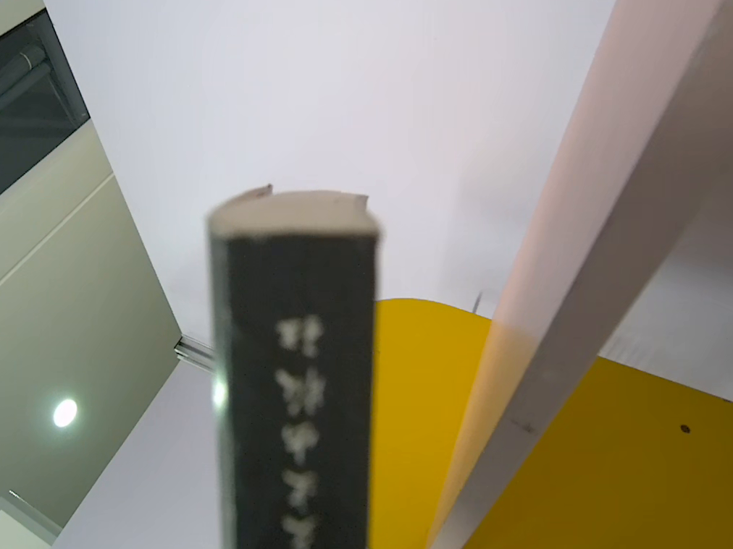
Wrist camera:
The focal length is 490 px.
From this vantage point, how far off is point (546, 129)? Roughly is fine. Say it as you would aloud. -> four hundred nine millimetres
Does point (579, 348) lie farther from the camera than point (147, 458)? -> no
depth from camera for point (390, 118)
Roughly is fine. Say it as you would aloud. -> four hundred forty-six millimetres
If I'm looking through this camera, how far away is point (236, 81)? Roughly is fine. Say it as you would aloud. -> four hundred seventy-six millimetres
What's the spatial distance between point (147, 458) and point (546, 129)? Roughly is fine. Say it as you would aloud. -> seven hundred sixty-one millimetres
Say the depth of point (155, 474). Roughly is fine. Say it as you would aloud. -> seven hundred seventy-six millimetres
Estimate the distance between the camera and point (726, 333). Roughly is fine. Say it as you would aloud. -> four hundred seventy-nine millimetres
